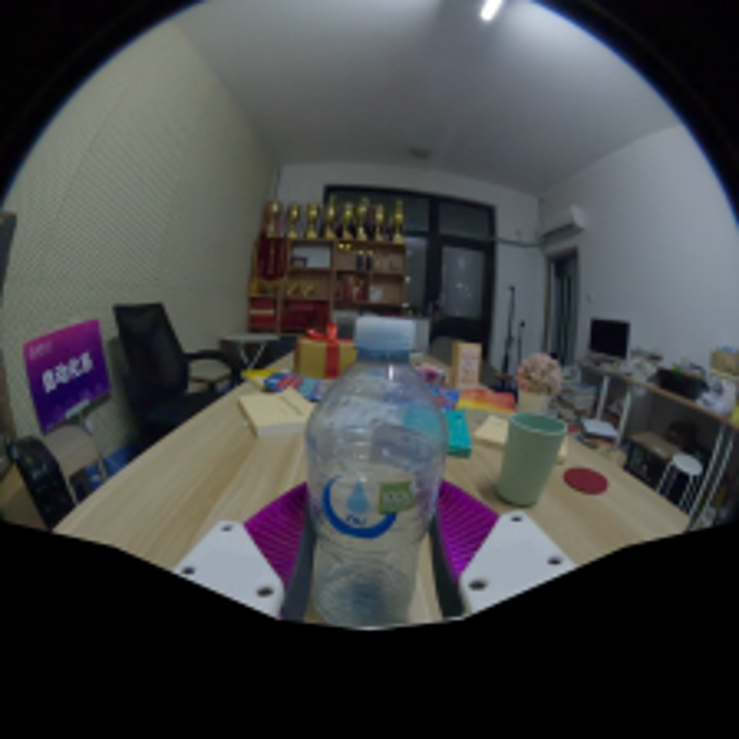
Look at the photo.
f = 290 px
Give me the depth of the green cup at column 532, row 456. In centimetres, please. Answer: ~29.1 cm
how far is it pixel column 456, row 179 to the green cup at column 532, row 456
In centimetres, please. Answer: ~418.2 cm
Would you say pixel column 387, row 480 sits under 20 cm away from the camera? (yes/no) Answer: yes
